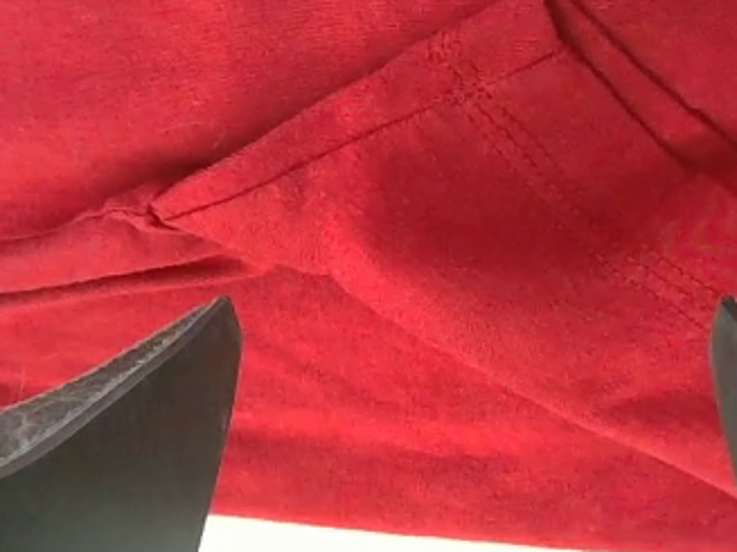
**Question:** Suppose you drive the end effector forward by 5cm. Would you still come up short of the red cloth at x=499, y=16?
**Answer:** yes

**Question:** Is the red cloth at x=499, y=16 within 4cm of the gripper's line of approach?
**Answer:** yes

